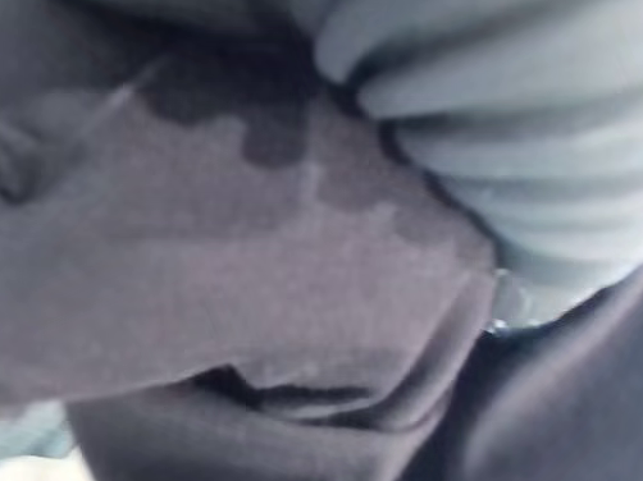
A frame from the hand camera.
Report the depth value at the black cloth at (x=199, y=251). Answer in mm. 72
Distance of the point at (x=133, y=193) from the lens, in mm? 71
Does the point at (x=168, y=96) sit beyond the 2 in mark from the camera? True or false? True
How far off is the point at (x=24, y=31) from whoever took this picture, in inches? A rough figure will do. 3
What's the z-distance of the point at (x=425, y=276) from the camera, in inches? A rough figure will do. 3
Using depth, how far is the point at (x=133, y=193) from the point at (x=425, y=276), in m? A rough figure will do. 0.06
